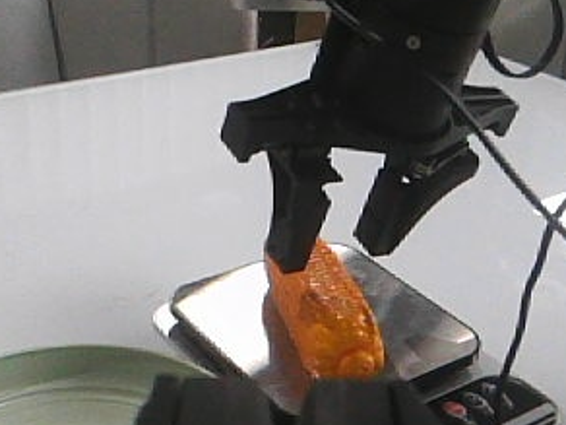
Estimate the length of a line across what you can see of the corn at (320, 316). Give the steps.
Physical size ≈ 4.5 cm
Edges: (288, 333), (364, 295)
Size in the image = √((364 − 288)² + (333 − 295)²) = 85 px
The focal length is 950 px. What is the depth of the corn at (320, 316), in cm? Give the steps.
Distance from the camera = focal length × physical size ÷ size in the image = 950 × 4.5 ÷ 85 = 50.3 cm
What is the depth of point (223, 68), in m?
1.069
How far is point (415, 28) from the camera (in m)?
0.391
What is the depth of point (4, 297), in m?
0.626
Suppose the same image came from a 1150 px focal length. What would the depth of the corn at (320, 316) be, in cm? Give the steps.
Distance from the camera = focal length × physical size ÷ size in the image = 1150 × 4.5 ÷ 85 = 60.9 cm
